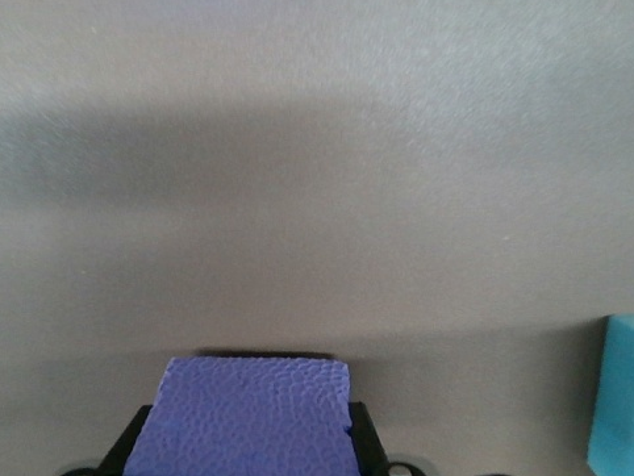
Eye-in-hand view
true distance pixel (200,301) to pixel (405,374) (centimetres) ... 7.6
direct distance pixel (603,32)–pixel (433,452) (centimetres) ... 15.0
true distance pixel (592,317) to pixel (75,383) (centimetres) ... 18.3
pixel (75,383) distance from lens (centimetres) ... 17.9
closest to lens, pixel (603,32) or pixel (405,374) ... pixel (603,32)
